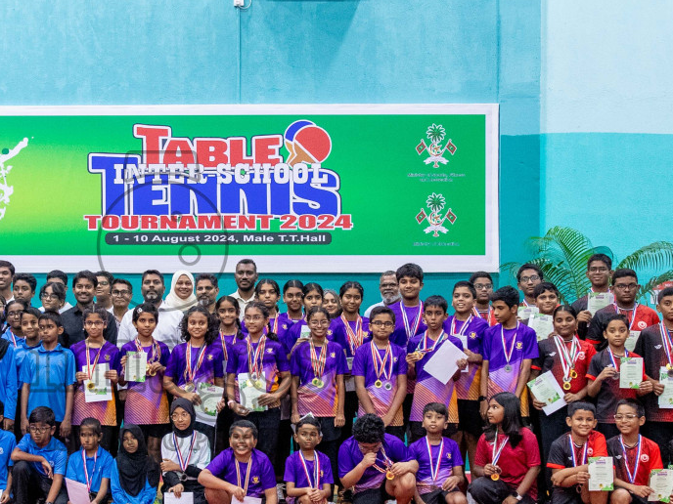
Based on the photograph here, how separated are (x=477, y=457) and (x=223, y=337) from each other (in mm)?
2080

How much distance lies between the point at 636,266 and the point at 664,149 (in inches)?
54.5

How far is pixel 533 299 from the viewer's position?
8.67 m

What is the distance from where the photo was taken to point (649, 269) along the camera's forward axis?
34.6ft

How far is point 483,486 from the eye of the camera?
7302 mm

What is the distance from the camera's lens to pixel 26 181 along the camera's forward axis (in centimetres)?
1006

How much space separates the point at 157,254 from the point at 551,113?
4.33 m

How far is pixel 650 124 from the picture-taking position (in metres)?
11.0

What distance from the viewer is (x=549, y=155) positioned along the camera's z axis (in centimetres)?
1083

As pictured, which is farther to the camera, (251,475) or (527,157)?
(527,157)

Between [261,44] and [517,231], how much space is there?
330 cm

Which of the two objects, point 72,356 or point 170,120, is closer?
point 72,356

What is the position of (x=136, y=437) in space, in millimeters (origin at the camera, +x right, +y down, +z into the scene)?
(-1477, 1376, 7209)

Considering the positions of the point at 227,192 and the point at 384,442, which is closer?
the point at 384,442

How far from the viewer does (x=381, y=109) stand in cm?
1058

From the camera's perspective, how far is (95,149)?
400 inches

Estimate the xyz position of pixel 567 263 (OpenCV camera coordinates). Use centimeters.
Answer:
(224, 12, 1032)

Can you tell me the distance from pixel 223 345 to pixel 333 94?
3965 millimetres

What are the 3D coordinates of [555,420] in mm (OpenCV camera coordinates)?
(1600, 1265, 7710)

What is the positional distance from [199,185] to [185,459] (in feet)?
12.5
